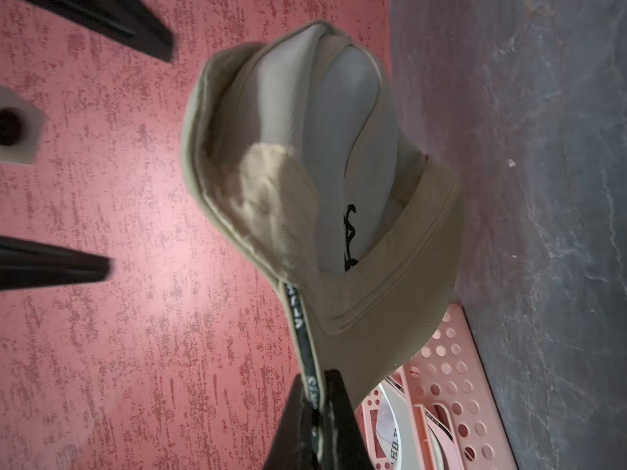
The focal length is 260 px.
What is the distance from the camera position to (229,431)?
0.564m

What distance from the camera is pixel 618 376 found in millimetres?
137

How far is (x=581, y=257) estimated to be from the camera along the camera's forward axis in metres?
0.152

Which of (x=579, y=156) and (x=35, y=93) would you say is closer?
(x=579, y=156)

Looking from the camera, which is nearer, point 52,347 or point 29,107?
point 29,107

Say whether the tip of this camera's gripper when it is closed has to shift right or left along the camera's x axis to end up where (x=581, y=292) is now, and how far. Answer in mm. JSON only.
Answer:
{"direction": "right", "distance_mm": 157}

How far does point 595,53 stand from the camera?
0.137 m

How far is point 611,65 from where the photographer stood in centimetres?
13.0

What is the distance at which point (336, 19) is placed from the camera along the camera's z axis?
482 millimetres

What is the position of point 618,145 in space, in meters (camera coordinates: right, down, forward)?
(0.153, -0.042, 0.130)

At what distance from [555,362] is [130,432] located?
730 mm

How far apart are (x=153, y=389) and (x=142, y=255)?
0.261 metres

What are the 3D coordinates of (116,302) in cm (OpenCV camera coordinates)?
(-38.5, 12.3, 52.3)

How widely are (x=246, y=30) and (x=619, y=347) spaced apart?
1.979 ft

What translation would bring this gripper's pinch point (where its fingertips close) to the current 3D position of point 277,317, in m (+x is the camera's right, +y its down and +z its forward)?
(-0.075, 0.107, 0.443)

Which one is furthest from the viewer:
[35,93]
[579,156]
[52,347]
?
[52,347]

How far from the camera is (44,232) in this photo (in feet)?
1.661

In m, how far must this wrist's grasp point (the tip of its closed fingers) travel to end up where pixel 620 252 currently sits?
0.165

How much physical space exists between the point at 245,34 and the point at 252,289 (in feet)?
1.470

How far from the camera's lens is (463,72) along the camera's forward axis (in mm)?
250

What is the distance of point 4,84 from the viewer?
480mm

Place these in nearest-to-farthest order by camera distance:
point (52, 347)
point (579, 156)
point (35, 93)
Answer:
point (579, 156) → point (35, 93) → point (52, 347)

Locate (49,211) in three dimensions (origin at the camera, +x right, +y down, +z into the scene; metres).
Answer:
(-0.497, -0.042, 0.504)

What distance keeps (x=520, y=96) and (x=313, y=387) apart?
228 mm

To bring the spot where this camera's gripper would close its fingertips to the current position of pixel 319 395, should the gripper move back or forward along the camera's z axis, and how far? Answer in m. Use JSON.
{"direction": "back", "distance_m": 0.020}

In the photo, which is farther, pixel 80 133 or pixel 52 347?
pixel 52 347

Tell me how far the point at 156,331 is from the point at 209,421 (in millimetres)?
212
